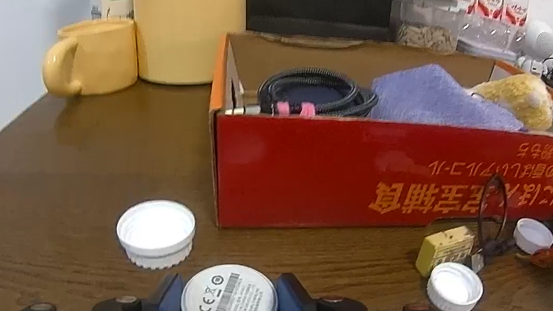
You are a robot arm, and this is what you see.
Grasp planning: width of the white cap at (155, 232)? 4.0 cm
